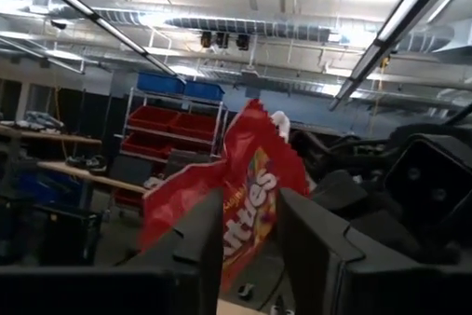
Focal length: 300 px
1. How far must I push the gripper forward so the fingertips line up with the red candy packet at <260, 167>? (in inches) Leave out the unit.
0.8
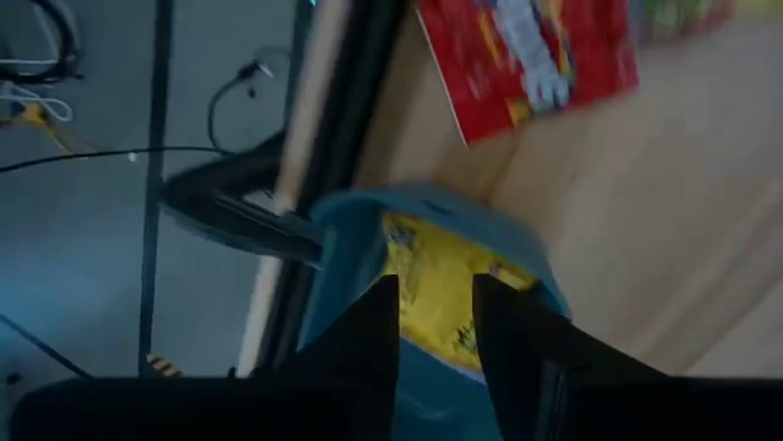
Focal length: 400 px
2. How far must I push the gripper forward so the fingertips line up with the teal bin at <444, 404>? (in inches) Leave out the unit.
3.3
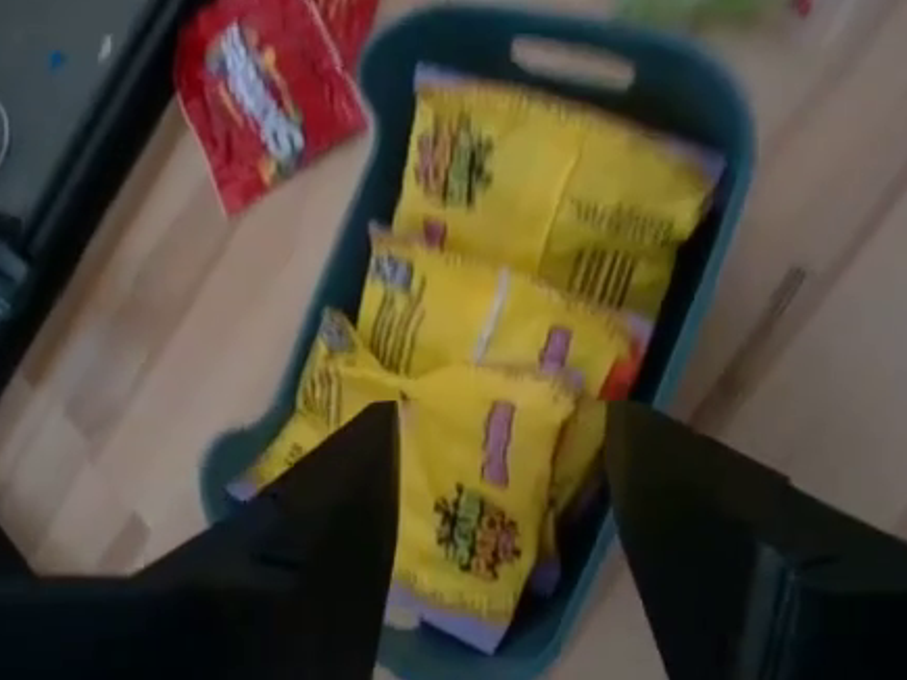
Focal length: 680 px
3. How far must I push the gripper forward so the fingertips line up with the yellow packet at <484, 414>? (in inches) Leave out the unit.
1.7
